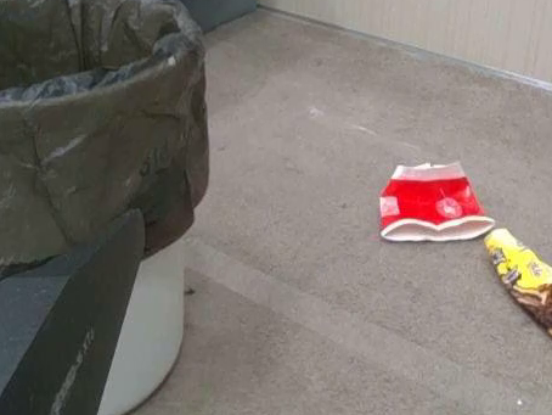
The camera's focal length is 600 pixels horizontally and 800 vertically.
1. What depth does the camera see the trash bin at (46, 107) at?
Its depth is about 16.2 inches.
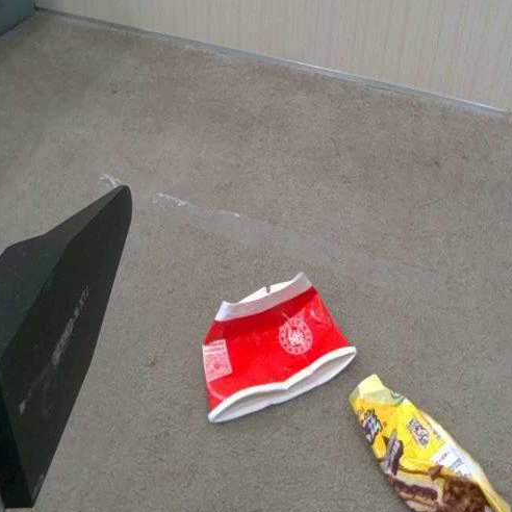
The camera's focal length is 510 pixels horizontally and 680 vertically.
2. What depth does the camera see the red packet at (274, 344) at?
Its depth is about 22.4 inches.
